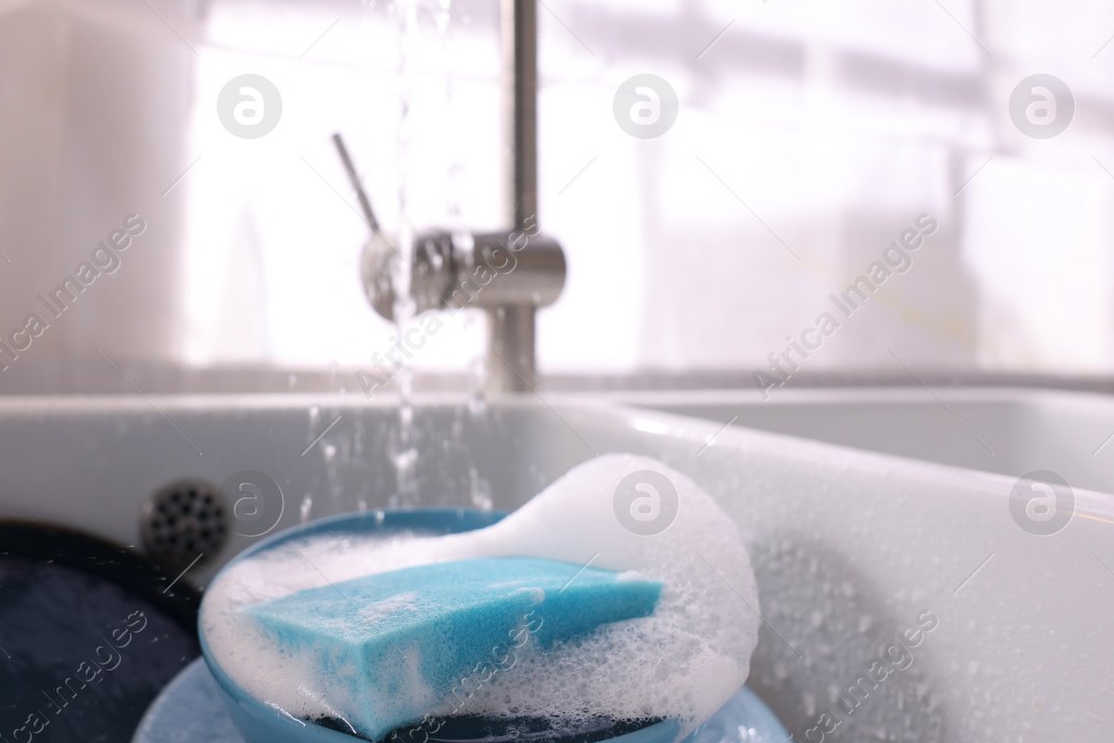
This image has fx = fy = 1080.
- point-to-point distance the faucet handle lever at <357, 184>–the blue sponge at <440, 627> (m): 0.32
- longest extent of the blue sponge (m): 0.09
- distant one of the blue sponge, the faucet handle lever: faucet handle lever
